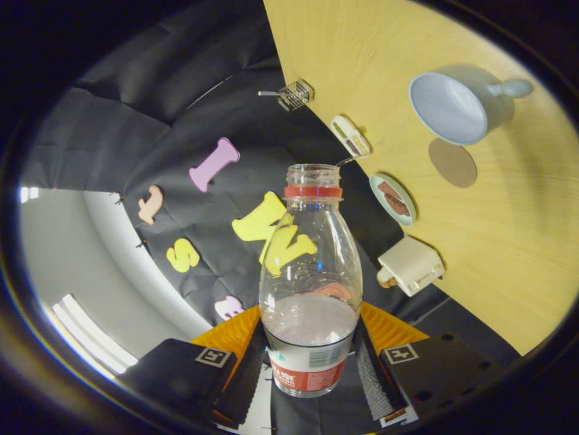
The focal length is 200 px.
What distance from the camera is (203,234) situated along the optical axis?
990 millimetres

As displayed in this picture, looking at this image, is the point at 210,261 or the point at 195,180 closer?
the point at 195,180

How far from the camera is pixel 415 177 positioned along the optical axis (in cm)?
38.6

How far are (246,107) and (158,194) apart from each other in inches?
29.84

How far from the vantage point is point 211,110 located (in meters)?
0.819

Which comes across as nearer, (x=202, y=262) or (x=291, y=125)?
(x=291, y=125)

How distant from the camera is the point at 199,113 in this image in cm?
83.2

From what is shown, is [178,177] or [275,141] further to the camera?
[178,177]

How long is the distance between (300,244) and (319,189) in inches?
1.27

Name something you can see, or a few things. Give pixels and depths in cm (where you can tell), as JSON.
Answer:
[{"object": "wooden table", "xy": [518, 254]}, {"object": "white timer-like gadget", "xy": [351, 136], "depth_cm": 50.9}, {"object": "pale blue cup", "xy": [453, 109]}, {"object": "clear plastic bottle", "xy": [310, 283]}, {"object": "cream box-shaped toy", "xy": [411, 265], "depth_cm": 47.2}, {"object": "small wire basket", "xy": [294, 95]}]

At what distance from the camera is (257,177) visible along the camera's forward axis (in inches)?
33.12

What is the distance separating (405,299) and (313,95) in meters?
1.079

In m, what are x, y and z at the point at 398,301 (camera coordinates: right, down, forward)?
(0.535, 0.475, 0.788)

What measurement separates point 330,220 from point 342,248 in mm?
17

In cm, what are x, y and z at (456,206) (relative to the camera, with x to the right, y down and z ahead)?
(32.5, -2.9, 28.7)

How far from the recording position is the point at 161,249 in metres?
1.098

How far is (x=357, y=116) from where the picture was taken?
1.352ft

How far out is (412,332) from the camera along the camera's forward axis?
0.071 meters
